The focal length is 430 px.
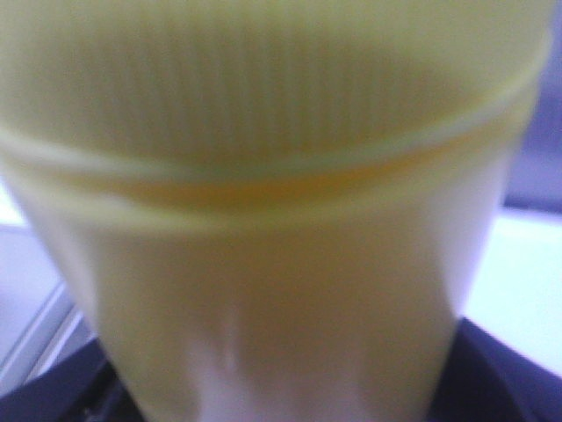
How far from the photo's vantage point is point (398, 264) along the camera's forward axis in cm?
8.4

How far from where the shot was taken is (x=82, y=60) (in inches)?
5.57

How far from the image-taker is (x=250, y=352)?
7.1 cm

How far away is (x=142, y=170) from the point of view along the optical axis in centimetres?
11.2

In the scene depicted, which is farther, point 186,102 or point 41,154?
point 41,154

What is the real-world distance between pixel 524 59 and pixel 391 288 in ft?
0.860

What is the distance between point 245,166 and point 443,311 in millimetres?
64

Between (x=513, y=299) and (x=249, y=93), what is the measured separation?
241 millimetres

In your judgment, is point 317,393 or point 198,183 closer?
point 317,393

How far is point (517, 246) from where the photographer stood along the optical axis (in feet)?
1.051

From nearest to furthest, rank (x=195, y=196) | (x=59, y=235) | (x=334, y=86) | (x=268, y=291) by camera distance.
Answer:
(x=268, y=291) < (x=195, y=196) < (x=59, y=235) < (x=334, y=86)

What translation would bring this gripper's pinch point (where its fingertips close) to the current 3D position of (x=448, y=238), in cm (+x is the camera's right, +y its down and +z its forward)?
(5.5, -1.9, 3.1)

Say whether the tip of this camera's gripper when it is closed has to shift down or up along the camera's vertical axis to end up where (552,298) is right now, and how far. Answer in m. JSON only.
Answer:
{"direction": "down", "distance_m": 0.031}

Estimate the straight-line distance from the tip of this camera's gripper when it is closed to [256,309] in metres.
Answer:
0.045

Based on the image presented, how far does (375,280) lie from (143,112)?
8.1 centimetres

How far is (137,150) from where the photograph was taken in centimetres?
11.7

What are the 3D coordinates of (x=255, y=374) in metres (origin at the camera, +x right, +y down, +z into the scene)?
(-0.004, 0.028, 0.070)

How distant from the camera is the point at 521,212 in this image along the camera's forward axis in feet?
1.112

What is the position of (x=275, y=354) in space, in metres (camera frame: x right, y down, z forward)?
(-0.001, 0.025, 0.072)

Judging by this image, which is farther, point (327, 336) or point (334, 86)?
point (334, 86)

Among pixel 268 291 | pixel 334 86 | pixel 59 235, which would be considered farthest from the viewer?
pixel 334 86

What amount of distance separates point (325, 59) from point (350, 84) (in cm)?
1.8

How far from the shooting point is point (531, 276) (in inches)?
11.67

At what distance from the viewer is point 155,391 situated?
6.7 cm

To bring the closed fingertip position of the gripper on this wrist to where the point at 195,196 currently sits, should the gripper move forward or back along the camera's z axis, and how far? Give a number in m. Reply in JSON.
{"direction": "back", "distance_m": 0.020}

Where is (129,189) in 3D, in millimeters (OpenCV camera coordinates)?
(-37, -3, 108)
